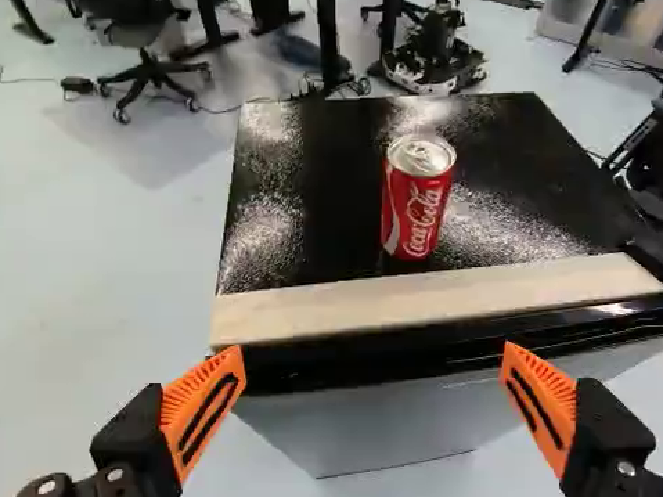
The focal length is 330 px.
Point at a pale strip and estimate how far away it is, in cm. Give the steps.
Location: (361, 305)
Opposite edges: (212, 322), (648, 272)
Apparent size = √((648 - 212)² + (322 - 272)²) = 439 px
Actual size ≈ 41.8 cm
Distance = focal length × actual size / apparent size = 330 × 41.8 / 439 = 31.4 cm
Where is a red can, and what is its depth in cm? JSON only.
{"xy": [420, 164], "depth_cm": 25.4}
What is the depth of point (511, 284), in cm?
31.4
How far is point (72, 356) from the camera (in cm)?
105.7
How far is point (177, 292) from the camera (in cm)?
121.1
